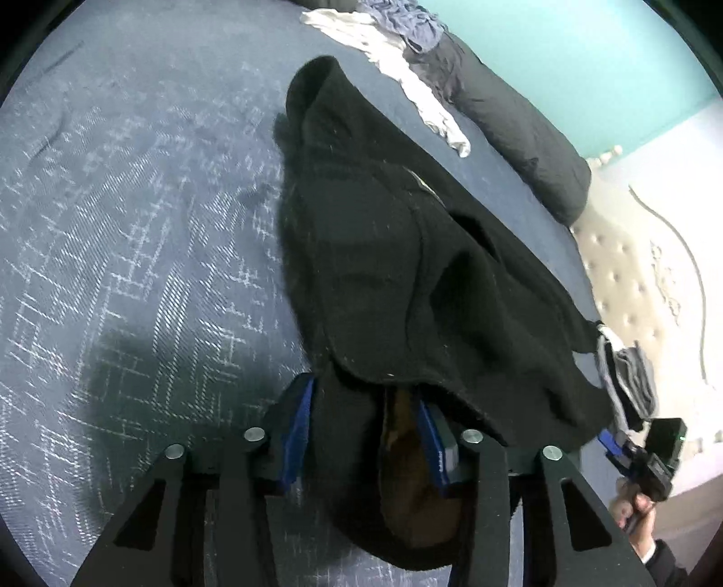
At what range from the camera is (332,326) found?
0.11 metres

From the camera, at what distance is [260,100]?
159mm

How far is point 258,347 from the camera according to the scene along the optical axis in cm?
10.5

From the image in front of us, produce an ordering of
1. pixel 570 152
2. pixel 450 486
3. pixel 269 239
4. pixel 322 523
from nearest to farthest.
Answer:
pixel 450 486 < pixel 322 523 < pixel 269 239 < pixel 570 152

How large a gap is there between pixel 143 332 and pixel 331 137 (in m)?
0.14

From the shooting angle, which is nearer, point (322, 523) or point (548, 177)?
point (322, 523)

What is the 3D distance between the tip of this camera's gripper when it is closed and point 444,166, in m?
0.32

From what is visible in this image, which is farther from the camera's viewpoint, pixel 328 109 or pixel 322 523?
pixel 328 109

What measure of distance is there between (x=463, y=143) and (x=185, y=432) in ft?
1.73

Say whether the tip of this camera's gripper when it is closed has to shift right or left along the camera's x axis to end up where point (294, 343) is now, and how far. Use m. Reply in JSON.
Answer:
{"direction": "left", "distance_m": 0.029}

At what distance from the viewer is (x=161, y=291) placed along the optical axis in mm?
86

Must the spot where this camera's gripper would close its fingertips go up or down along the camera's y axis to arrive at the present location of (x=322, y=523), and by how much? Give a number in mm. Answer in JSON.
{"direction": "down", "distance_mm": 55}

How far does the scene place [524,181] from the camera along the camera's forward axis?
81.1 centimetres

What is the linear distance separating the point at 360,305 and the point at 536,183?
3.376ft

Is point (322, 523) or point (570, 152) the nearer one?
point (322, 523)

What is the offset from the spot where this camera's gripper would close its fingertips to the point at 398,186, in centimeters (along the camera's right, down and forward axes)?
(2.0, -10.2, 1.3)

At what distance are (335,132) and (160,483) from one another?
0.613 feet

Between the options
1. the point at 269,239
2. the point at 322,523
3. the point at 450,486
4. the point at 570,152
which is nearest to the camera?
the point at 450,486

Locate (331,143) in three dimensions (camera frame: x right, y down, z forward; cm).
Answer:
(-1.8, -9.7, 14.4)

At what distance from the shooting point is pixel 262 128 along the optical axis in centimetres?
14.9

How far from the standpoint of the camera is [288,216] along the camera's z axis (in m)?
0.14

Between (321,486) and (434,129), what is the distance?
496mm

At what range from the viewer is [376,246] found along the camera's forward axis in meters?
0.12

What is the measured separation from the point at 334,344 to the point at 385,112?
311 mm

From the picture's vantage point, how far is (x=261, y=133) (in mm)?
146

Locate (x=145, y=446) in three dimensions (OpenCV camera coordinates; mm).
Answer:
(-73, 47, 64)

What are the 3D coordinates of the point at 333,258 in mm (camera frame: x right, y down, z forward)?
(-12, -21, 116)
